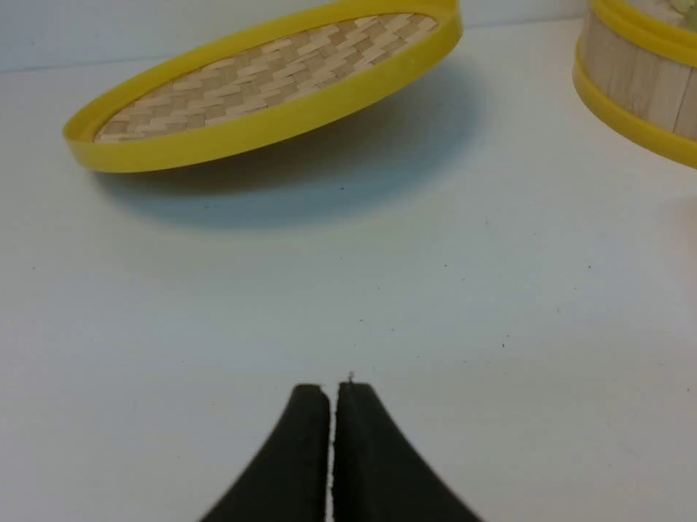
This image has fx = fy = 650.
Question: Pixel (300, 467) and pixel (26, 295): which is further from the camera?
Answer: Pixel (26, 295)

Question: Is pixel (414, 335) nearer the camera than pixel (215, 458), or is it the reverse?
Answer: Pixel (215, 458)

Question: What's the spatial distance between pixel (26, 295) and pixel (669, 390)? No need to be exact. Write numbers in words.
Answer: Thirty-one centimetres

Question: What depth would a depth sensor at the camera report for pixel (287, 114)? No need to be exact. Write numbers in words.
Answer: Thirty-one centimetres

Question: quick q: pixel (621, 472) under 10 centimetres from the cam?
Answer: No

